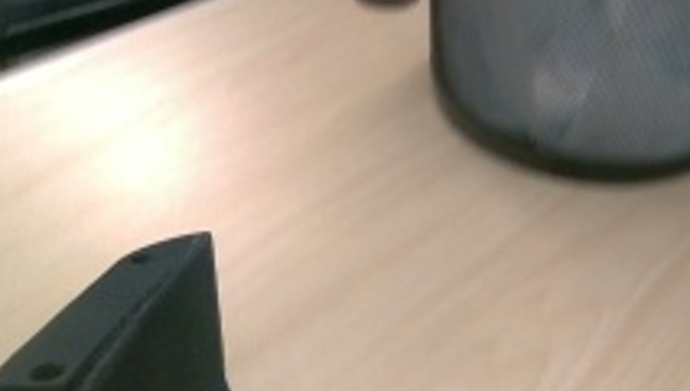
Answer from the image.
Seen from the camera, which is farther off, the spot at pixel (571, 17) or the spot at pixel (304, 187)?

spot at pixel (304, 187)

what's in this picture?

a blurry view of a light wood-grain surface with a dark-rimmed grey mesh container at the upper right, a black angular part at the lower left, and part of something black in the top left corner.

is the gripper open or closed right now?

can't tell from this view

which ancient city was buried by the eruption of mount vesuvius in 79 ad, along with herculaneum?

pompeii

i need the depth for the basket at (613, 83)
(in millimetres) Just the number.

325

